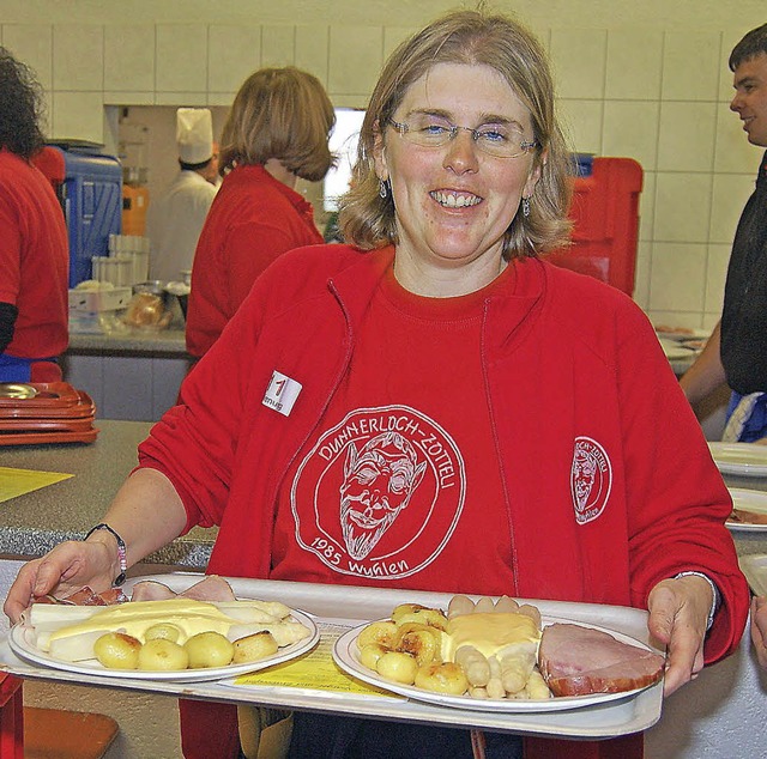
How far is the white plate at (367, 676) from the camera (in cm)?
99.2
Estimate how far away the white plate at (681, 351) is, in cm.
440.4
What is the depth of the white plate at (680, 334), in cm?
487.9
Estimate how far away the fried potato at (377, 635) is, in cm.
112.0
